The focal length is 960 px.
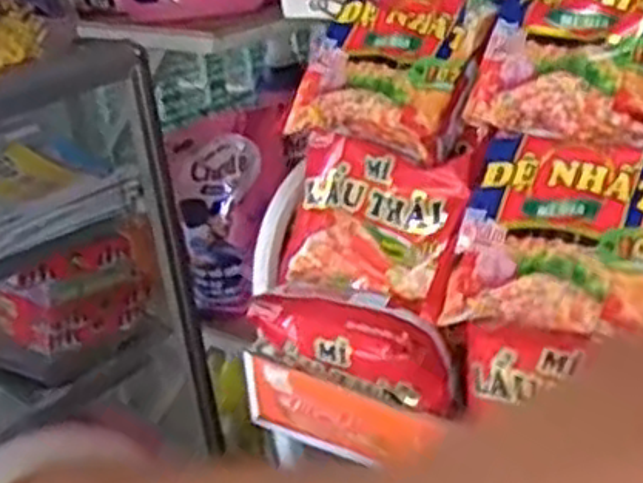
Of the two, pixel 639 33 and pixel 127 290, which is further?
pixel 127 290

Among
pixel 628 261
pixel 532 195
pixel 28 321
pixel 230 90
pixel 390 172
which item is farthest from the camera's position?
pixel 230 90

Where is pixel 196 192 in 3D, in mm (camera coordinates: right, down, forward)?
(-212, -85, 1644)

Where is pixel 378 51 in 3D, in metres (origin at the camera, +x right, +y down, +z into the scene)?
(0.036, -0.120, 0.601)

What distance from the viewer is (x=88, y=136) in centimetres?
182.2

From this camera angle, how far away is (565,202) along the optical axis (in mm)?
506

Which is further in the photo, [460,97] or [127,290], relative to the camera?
[127,290]

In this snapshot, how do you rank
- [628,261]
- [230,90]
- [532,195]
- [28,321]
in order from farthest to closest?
[230,90] > [28,321] > [532,195] > [628,261]

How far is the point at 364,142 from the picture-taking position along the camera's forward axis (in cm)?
61.0

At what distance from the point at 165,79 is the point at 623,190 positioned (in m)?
2.018

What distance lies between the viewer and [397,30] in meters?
0.605

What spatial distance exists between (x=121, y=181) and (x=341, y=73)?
75.9 centimetres

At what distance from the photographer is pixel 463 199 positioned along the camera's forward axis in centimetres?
54.8

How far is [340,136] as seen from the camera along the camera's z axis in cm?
61.3

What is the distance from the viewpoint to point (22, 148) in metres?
1.362

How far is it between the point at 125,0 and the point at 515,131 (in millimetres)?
1139

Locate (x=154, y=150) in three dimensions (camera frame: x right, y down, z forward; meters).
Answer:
(-0.231, -0.127, 1.343)

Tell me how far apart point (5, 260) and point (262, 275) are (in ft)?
2.228

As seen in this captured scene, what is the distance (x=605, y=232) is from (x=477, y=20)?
0.165m

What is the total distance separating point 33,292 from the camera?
4.504 feet

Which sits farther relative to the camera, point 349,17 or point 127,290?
point 127,290

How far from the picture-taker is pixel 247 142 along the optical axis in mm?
1628

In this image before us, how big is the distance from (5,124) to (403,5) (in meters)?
0.872
